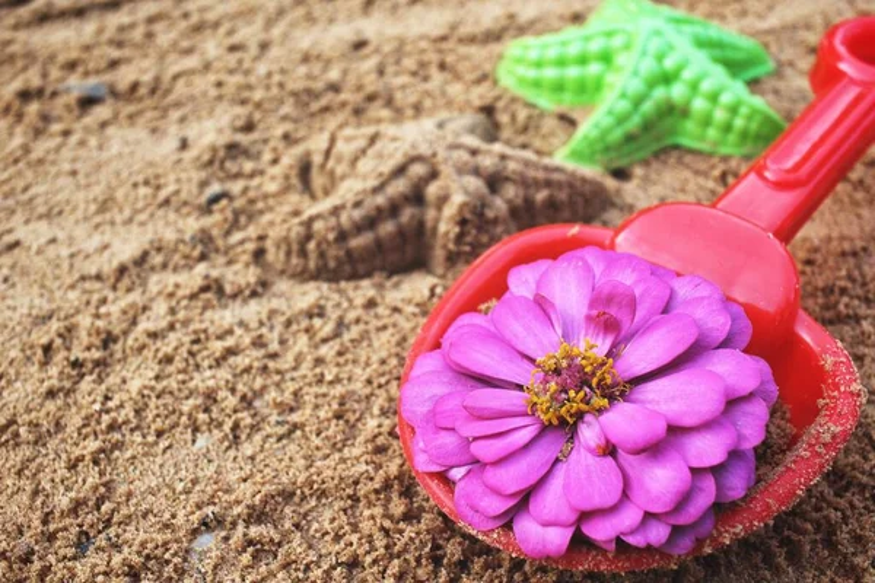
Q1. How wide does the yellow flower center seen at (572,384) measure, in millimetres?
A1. roughly 21 mm

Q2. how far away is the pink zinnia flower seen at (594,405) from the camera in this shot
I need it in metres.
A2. About 0.305 m from the camera.

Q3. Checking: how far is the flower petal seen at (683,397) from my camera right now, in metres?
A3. I'd estimate 0.299 m.

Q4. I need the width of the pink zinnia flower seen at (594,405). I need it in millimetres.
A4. Looks like 85 mm.

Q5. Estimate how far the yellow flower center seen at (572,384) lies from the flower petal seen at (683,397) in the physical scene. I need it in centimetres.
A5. Approximately 2.6 cm.

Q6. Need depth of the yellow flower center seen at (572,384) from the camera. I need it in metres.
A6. Around 0.308 m.

